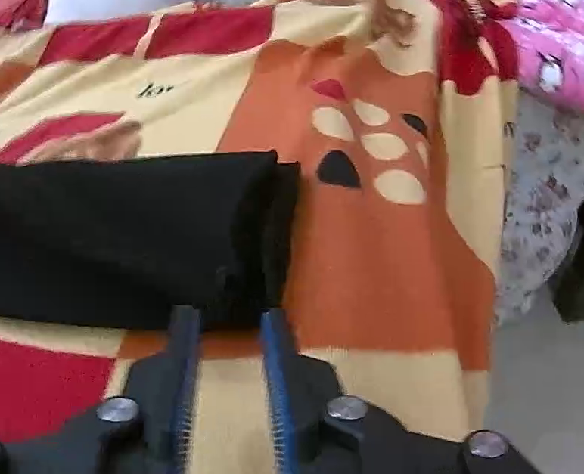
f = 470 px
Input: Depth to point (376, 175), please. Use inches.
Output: It's roughly 10.1 in from the lens.
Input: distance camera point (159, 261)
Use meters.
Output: 0.173 m.
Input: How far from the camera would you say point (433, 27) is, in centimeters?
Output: 48.6 cm from the camera.
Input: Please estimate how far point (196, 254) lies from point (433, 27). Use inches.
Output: ~17.6 in
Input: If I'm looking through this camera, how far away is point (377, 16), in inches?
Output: Close to 18.1 in.
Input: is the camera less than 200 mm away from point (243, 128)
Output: no
